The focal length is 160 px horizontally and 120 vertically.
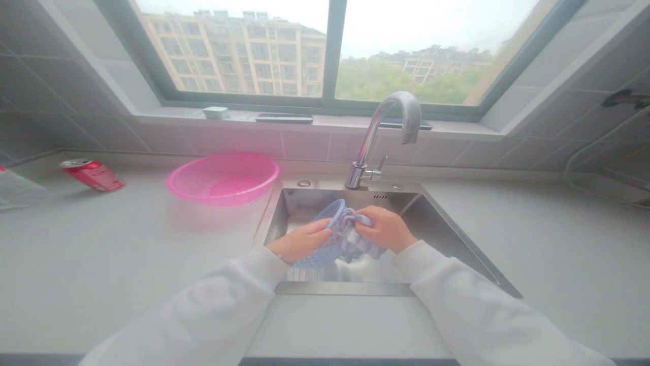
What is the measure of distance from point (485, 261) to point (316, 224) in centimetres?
36.9

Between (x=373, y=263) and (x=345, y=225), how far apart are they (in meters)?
0.316

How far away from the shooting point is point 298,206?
594 mm

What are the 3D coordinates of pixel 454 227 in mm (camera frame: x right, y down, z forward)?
(353, 152, 415)

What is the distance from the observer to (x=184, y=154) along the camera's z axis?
56.9 cm

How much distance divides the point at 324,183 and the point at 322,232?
1085mm

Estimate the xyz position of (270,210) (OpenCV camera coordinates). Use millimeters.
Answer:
(-124, 94, 426)

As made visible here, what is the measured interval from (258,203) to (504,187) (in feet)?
2.756

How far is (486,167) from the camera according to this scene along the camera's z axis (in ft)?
1.836

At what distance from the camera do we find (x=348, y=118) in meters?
0.533

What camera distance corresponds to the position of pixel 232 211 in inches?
16.42

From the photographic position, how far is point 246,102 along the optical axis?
0.573m

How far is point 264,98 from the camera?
1.869 feet

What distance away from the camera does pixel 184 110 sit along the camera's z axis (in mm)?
536

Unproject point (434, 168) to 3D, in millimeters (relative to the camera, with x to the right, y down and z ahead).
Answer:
(402, -69, 555)

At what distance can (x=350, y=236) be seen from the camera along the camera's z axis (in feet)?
1.019
